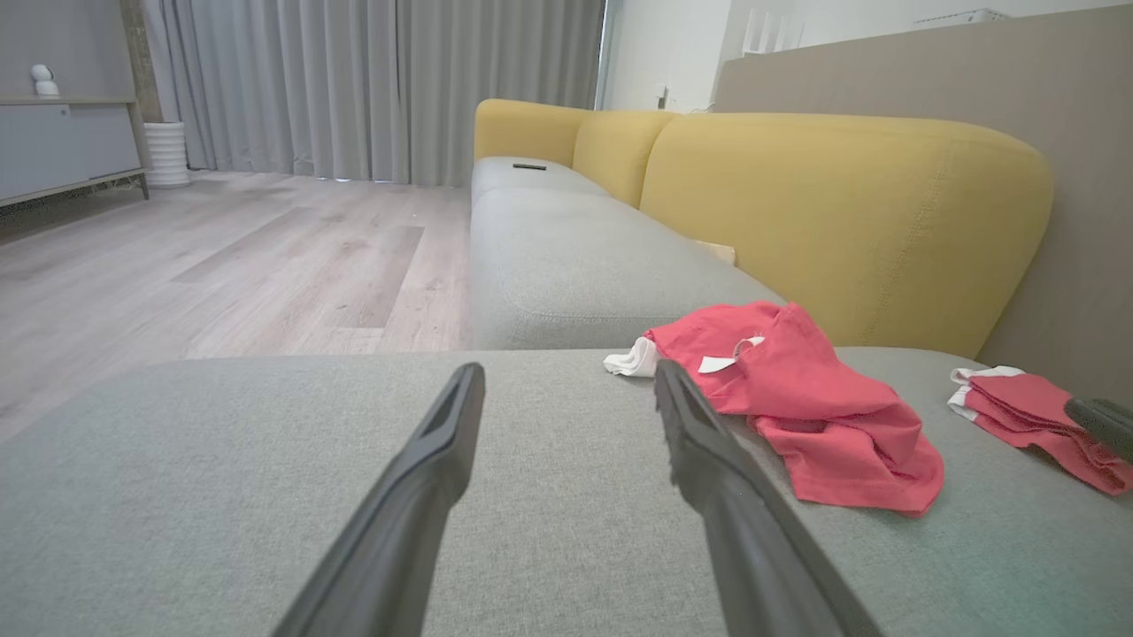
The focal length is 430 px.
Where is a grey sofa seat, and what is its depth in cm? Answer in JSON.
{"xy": [187, 480], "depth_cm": 25.6}
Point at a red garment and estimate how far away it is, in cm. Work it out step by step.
Location: (836, 423)
Edge pixels: (715, 306), (916, 517)
Size in the image = √((916 - 715)² + (517 - 306)²) = 291 px
Real size ≈ 22.2 cm
Depth = focal length × real size / size in the image = 430 × 22.2 / 291 = 32.8 cm
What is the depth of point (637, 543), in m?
0.25
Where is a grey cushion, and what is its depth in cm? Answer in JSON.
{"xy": [588, 275], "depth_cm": 73.7}
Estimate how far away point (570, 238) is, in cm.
92.7
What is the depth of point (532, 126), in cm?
265.0
